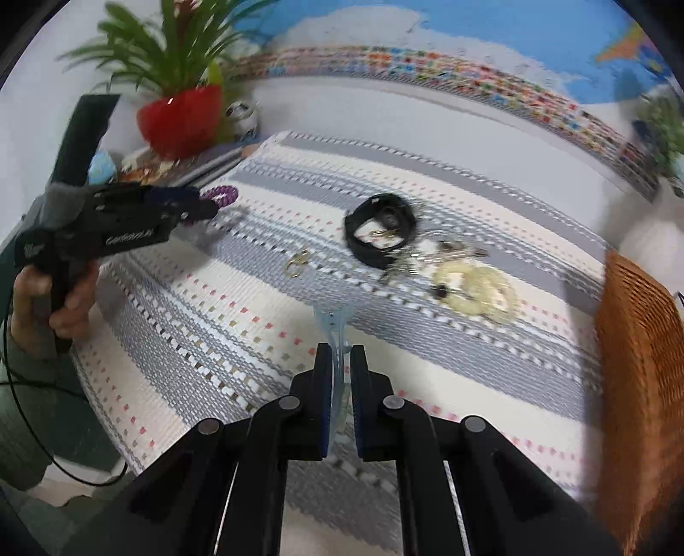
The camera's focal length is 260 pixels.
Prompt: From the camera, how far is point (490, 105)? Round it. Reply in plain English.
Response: I'd say 25 centimetres.

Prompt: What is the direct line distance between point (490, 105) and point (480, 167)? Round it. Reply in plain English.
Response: It comes to 10 centimetres.

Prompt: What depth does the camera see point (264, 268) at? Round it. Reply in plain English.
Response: That's 22 centimetres.

